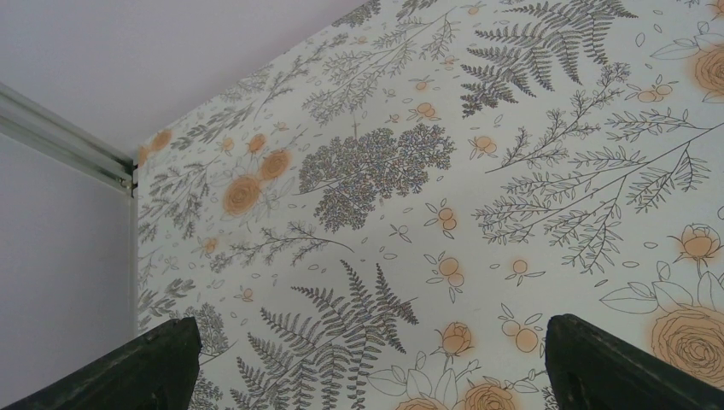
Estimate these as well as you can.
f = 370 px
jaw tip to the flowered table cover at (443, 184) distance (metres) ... 0.18
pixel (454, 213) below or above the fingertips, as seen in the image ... above
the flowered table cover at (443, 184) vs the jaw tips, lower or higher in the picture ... higher
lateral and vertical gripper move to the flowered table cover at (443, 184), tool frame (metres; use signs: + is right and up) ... (0.05, -0.03)
